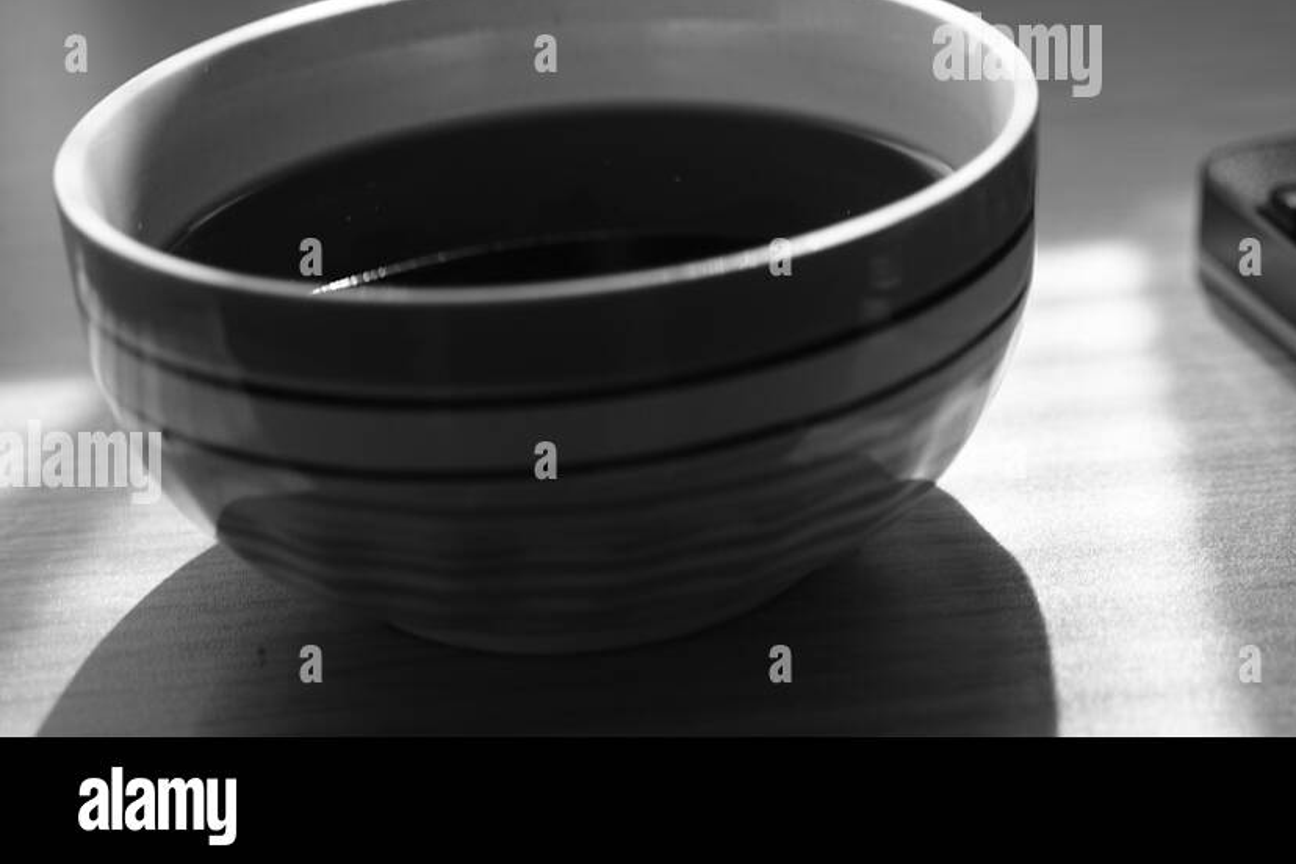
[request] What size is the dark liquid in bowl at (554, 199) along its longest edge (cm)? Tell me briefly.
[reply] 11.2 cm or so.
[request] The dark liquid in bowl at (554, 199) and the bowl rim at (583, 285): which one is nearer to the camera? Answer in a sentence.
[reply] The bowl rim is nearer the lens.
